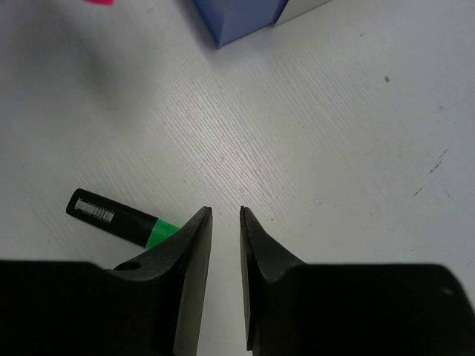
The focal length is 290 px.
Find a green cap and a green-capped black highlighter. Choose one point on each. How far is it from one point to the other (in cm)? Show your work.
Green cap: at (164, 230), depth ≈ 25.0 cm
Green-capped black highlighter: at (136, 226), depth ≈ 24.6 cm
Difference across the image ≈ 2.3 cm
Depth difference = 25.0 - 24.6 = 0.4 cm
Total distance = √(difference across the image² + depth difference²) = √(2.3² + 0.4²) = 2.3 cm
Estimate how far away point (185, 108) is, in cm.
27.4
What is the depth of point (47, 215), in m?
0.247
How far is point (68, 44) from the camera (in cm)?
25.8
